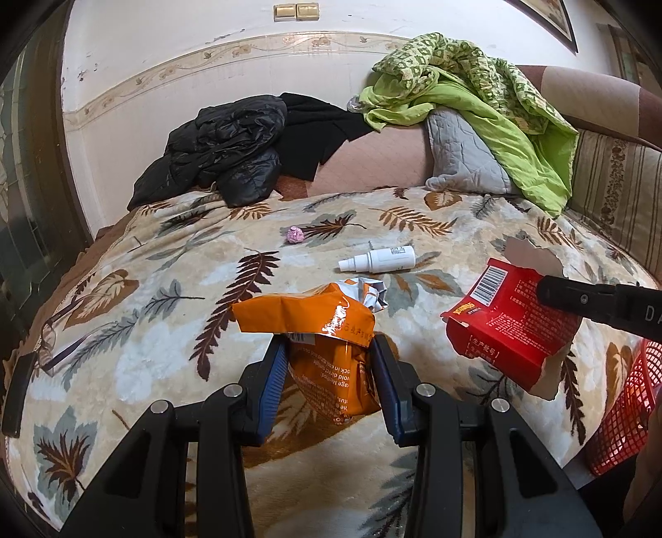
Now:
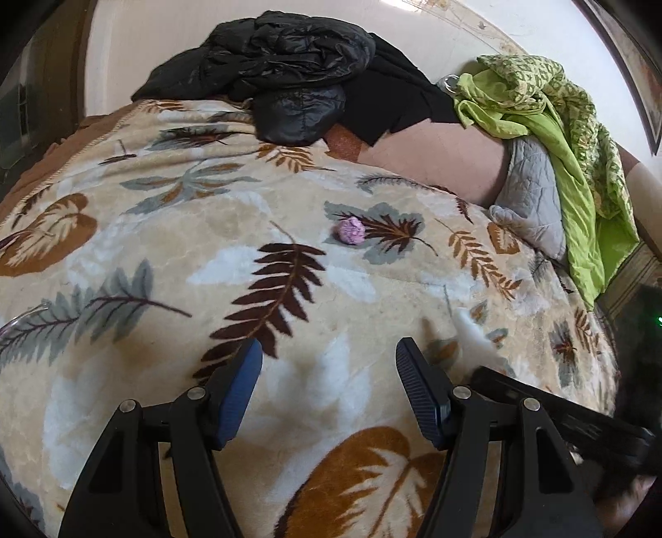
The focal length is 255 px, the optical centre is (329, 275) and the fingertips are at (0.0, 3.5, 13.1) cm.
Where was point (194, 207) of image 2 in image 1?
[196, 250]
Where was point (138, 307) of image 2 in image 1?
[174, 300]
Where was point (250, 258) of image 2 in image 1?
[235, 267]
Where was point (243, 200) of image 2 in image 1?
[224, 241]
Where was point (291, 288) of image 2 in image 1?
[259, 272]
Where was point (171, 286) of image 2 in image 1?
[191, 288]
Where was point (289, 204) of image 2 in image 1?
[255, 236]
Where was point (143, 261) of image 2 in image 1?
[173, 280]
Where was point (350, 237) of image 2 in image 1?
[293, 238]
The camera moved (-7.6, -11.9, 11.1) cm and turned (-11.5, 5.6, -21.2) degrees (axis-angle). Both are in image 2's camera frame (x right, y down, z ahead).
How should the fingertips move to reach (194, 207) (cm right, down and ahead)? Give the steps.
Match in image 1: (196, 250)
Lens distortion: too large to triangulate
Depth by eye ≈ 19.2 cm
Right of the camera ≈ -11.6 cm
Down from the camera ≈ -5.8 cm
From the fingertips = (right, down, depth) - fingertips = (-11.6, -5.8, 19.2) - (0.0, 3.5, 13.1) = (-11.6, -9.3, 6.1) cm
Between the fingers? no
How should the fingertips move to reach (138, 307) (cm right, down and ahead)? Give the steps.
Match in image 1: (174, 300)
Lens distortion: too large to triangulate
Depth by eye ≈ 13.9 cm
Right of the camera ≈ -13.2 cm
Down from the camera ≈ 2.2 cm
From the fingertips = (right, down, depth) - fingertips = (-13.2, 2.2, 13.9) - (0.0, 3.5, 13.1) = (-13.2, -1.3, 0.8) cm
Between the fingers? no
